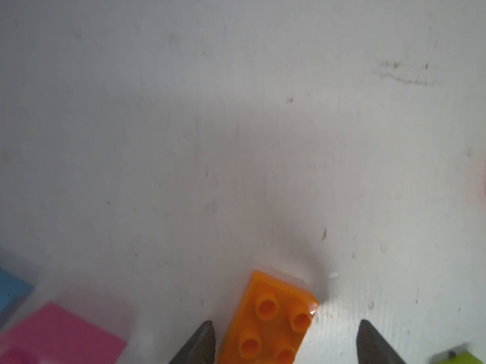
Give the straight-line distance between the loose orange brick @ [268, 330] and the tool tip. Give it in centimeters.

Approximately 0.6 cm.

